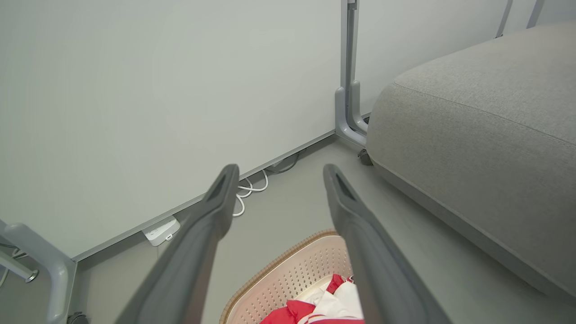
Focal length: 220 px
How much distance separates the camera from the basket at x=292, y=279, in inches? 17.5 in
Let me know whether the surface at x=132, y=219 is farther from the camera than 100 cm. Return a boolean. false
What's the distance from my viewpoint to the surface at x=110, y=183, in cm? 52.9 cm
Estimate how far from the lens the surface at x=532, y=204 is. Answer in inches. 12.7 in
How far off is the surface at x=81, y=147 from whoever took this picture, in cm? 46.3 cm
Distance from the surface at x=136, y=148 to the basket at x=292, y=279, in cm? 46.8 cm
